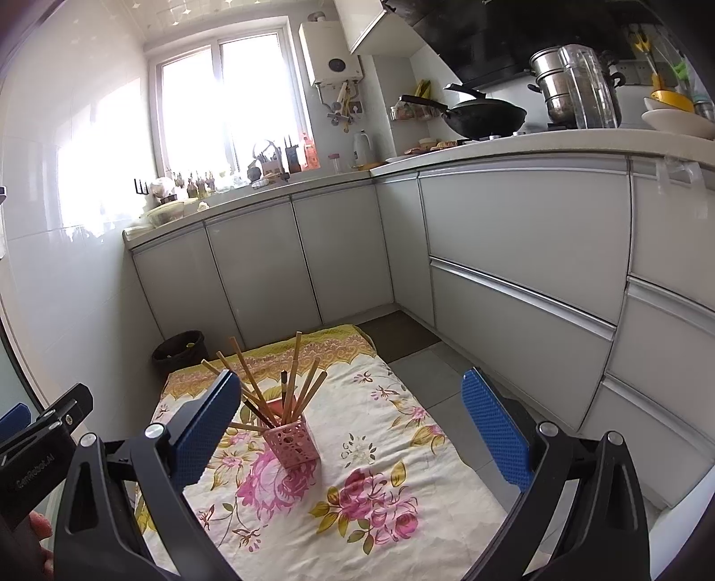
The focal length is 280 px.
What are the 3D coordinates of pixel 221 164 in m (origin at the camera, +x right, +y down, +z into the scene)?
(-0.866, -0.868, 1.526)

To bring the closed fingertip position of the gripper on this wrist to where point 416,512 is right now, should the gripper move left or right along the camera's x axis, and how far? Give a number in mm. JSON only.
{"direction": "right", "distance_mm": 86}

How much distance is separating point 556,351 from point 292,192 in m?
1.141

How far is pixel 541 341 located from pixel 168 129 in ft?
7.527

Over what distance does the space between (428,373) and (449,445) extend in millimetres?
650

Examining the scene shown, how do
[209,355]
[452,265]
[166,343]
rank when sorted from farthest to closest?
[209,355]
[166,343]
[452,265]

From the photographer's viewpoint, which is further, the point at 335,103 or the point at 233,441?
the point at 335,103

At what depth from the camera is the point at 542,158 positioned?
0.420 metres

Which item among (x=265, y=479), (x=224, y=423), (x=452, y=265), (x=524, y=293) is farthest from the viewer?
(x=452, y=265)

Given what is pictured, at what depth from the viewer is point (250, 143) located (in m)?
1.553

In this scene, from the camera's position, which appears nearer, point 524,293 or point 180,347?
point 524,293

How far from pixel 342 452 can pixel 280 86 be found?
2.089 metres

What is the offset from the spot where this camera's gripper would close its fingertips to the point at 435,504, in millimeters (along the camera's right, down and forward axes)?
(113, 250, 156)

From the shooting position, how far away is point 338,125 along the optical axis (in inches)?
62.00

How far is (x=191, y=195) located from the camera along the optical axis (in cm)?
144.6

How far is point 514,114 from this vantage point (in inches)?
26.74

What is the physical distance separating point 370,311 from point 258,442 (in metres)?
1.053

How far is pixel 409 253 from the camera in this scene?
1155mm

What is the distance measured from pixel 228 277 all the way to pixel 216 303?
5.43 inches

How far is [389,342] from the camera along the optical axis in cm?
127.5

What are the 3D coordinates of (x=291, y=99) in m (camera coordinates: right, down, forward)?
(-0.425, -1.361, 1.526)

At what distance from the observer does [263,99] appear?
1.475 meters

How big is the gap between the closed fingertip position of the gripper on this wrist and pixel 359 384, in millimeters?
474

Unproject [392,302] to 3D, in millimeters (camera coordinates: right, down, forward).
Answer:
(216, 36, 1477)

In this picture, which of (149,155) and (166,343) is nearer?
(166,343)

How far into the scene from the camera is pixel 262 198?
1.104m

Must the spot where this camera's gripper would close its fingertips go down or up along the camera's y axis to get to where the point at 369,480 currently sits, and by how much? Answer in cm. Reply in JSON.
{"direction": "down", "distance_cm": 24.4}
